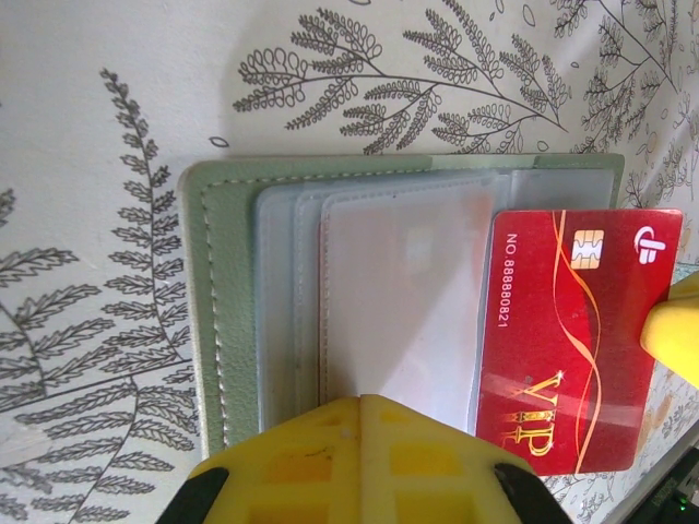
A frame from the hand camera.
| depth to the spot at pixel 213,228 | 73 mm |
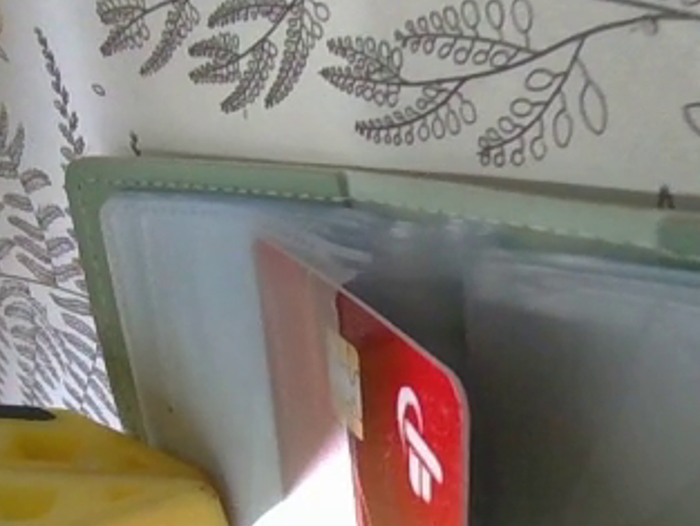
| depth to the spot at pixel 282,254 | 116 mm |
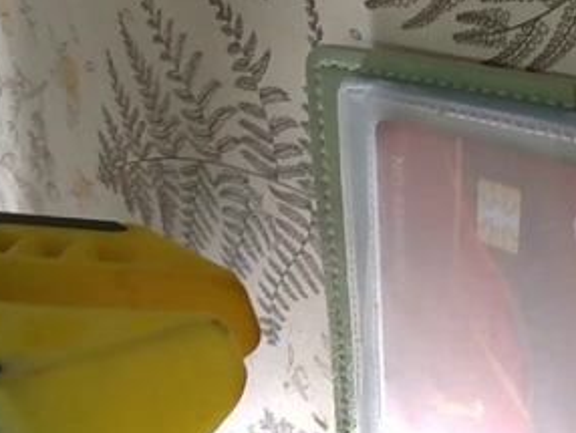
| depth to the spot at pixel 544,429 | 127 mm |
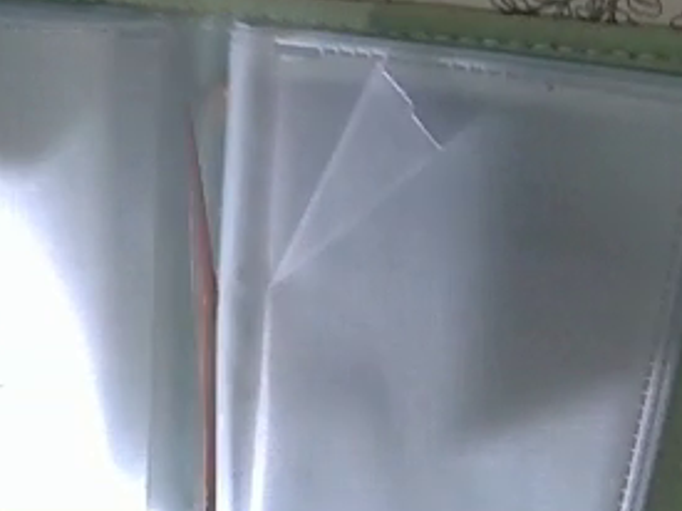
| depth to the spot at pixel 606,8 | 123 mm |
